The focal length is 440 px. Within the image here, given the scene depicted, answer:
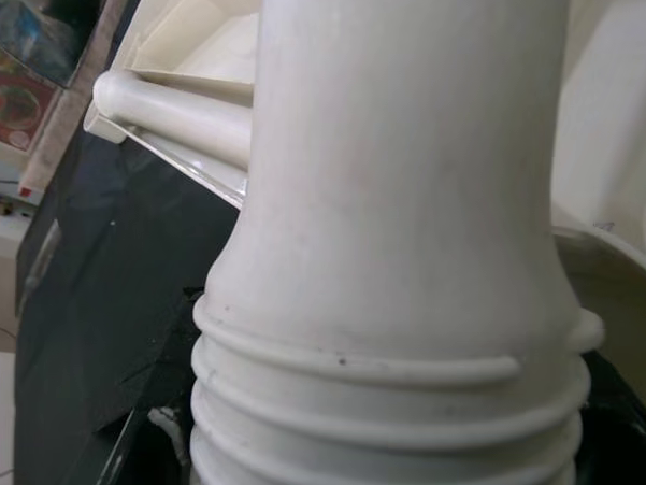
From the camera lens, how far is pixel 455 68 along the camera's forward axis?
5.7cm

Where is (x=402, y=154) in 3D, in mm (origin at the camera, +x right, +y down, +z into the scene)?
(10, -11, 56)

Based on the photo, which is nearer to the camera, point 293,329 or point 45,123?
point 293,329

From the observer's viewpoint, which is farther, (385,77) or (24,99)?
(24,99)

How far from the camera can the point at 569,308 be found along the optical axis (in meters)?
0.064

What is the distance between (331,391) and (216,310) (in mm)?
21

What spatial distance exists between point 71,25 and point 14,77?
15.6 cm

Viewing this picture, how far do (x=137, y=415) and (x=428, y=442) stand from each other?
0.040 meters

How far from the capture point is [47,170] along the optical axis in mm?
954

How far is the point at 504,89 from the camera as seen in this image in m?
0.059

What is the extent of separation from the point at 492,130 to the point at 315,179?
0.025 meters

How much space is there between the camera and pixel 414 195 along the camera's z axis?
5.6cm

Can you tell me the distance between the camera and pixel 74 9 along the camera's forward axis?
2.914ft

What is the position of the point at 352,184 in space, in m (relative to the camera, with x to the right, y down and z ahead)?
(0.004, -0.007, 0.056)

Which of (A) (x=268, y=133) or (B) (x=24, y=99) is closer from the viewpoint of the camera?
(A) (x=268, y=133)

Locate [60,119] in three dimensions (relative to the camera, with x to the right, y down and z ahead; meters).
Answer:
(-0.554, -0.259, 0.930)

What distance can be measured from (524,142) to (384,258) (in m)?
0.026

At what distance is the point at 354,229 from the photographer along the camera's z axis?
2.20 inches

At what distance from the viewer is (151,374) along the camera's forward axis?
68 millimetres

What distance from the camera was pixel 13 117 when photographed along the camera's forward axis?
91.5cm
